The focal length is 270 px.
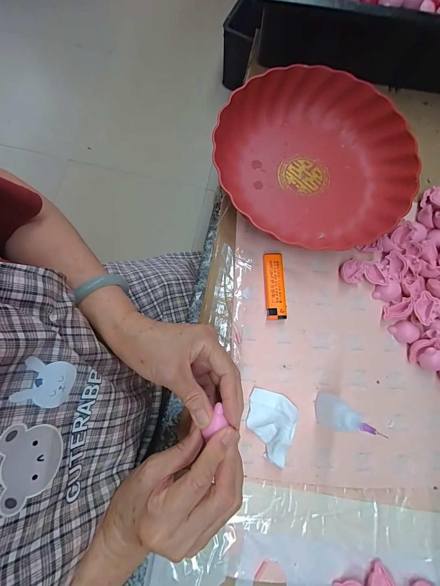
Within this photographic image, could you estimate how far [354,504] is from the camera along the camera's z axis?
28.6 cm

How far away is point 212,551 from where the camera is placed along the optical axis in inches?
10.74

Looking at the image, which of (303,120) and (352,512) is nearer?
(352,512)

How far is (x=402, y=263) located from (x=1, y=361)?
40.3 centimetres

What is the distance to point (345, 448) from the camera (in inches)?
11.73

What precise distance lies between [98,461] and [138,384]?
0.269ft

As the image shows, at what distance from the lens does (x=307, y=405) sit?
1.002ft

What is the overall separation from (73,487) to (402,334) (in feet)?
1.205

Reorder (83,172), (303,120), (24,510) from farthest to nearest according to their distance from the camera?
(83,172) > (303,120) > (24,510)

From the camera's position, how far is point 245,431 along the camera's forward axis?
0.297m

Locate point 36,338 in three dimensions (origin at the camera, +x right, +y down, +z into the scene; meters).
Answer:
(-0.125, 0.031, 0.183)

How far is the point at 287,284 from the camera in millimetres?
334

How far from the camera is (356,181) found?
1.224 ft

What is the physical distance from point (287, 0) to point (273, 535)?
59.8 cm

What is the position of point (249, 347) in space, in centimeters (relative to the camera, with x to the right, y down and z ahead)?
(3.5, 6.4, 31.5)

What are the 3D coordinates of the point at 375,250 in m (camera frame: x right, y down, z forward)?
(0.195, -0.053, 0.335)

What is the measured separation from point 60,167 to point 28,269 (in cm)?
135.0

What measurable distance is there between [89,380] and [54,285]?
8.1cm

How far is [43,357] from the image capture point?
0.625ft

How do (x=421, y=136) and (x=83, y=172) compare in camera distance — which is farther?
(x=83, y=172)

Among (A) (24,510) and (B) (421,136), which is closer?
(A) (24,510)

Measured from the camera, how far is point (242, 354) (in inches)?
12.30

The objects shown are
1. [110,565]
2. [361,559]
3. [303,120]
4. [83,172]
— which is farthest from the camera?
[83,172]
